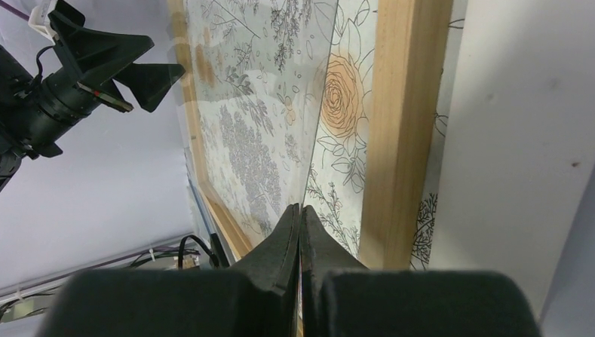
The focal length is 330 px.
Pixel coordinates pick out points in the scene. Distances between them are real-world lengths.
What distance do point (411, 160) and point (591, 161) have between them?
1.80 inches

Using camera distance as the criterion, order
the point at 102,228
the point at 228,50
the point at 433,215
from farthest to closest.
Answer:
the point at 102,228
the point at 228,50
the point at 433,215

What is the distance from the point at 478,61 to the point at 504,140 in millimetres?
22

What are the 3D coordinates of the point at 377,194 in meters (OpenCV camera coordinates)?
(0.029, 0.009, 0.117)

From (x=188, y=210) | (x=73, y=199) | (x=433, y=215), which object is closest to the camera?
(x=433, y=215)

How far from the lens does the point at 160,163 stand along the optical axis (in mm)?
664

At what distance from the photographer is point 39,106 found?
381 millimetres

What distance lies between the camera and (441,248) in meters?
0.110

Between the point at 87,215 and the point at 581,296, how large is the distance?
76.3cm

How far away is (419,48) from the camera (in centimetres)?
9.2

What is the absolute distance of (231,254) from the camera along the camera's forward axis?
47.5 cm

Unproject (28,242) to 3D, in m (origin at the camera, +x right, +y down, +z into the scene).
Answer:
(-0.522, 0.143, 0.633)

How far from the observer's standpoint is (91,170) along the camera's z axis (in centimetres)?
60.1

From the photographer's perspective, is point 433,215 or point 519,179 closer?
point 519,179

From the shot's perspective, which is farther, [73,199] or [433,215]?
[73,199]

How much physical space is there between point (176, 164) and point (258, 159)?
0.468m

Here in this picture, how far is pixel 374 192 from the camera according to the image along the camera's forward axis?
0.118m

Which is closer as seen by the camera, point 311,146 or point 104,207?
point 311,146

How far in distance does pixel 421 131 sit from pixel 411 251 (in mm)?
50

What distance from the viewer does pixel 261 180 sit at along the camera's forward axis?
27.8cm

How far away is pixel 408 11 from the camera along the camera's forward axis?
0.294ft

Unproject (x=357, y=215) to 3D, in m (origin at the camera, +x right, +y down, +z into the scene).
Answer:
(0.030, 0.023, 0.159)

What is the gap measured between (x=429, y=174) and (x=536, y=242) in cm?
3.7
